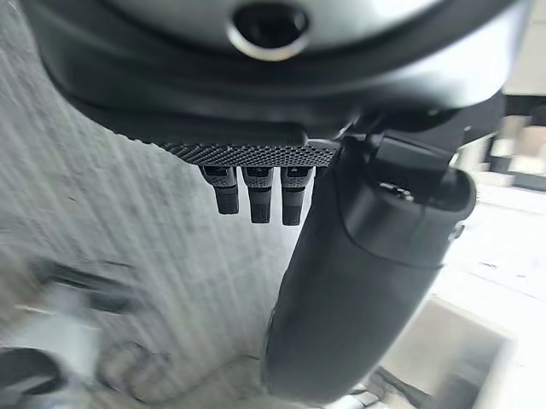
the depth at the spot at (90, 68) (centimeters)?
4.7 cm.
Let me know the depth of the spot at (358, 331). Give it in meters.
0.072 m.
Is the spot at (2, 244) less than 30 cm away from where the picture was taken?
No.
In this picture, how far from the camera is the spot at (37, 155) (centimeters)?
45.4 cm.
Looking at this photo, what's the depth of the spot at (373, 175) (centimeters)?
5.7 cm.
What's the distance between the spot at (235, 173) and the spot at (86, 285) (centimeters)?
60.8 cm.
